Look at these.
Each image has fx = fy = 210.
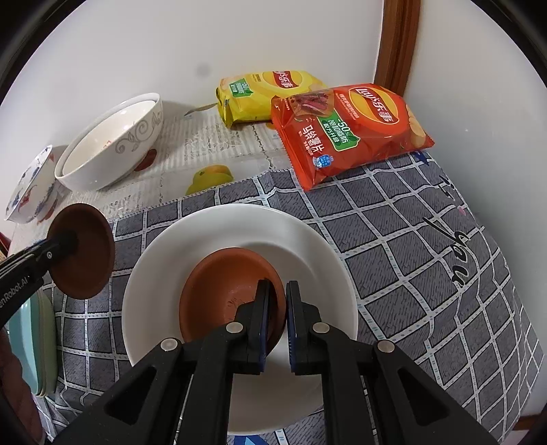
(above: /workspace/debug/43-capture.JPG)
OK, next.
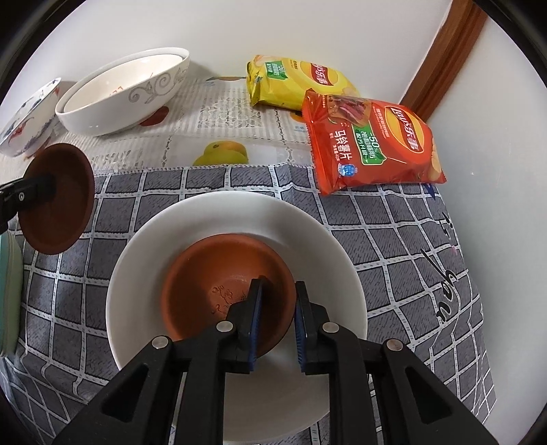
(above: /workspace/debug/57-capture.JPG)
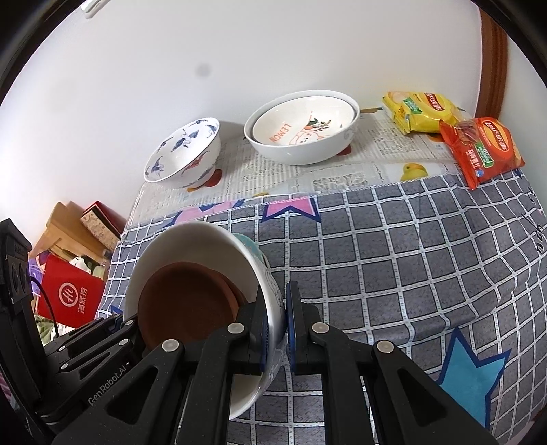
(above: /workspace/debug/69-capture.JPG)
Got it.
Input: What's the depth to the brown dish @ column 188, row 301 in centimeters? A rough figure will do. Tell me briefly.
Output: Around 12 centimetres.
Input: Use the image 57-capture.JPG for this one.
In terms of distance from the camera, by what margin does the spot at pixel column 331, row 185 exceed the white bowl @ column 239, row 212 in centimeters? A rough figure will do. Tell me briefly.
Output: My estimate is 6 centimetres.
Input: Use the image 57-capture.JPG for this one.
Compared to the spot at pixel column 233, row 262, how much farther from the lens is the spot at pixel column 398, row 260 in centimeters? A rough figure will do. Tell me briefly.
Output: Roughly 5 centimetres.
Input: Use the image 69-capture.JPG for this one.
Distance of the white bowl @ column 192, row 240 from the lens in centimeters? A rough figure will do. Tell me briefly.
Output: Its depth is about 13 centimetres.
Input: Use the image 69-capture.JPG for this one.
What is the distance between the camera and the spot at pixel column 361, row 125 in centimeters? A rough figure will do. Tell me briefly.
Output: Approximately 35 centimetres.
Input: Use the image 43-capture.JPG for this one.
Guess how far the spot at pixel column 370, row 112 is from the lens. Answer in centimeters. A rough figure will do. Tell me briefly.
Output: 19 centimetres, roughly.
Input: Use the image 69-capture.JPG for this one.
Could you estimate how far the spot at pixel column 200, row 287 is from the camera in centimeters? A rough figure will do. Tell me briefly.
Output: The spot at pixel column 200, row 287 sits about 12 centimetres away.
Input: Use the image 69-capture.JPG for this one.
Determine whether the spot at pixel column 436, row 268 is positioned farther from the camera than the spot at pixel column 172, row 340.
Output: Yes.
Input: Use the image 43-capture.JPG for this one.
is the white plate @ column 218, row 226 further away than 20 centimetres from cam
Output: No.
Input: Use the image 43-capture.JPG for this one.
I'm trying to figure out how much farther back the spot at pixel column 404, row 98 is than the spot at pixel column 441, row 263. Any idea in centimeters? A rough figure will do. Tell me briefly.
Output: Just about 20 centimetres.
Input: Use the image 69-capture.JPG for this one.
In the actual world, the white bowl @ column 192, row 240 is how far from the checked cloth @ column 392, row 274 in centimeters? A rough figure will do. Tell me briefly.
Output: My estimate is 21 centimetres.
